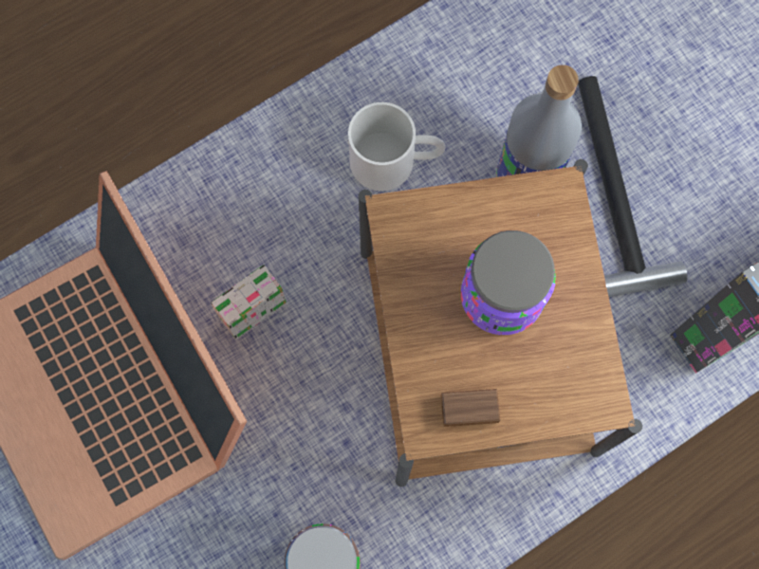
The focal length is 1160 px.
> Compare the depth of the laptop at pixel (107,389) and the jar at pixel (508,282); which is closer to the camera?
Going with the jar.
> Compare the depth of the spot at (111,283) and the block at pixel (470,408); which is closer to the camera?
Going with the block at pixel (470,408).
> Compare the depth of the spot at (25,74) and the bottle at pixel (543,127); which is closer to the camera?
Going with the bottle at pixel (543,127).
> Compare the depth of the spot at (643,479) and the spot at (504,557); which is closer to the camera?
Going with the spot at (504,557).
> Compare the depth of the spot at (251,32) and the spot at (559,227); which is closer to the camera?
Going with the spot at (559,227).
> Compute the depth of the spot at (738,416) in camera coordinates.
The spot at (738,416) sits about 7.5 feet away.
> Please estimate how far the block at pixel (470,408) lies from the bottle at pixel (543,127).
Somewhere around 1.0 feet.
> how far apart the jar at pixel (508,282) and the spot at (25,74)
Close to 5.6 feet.
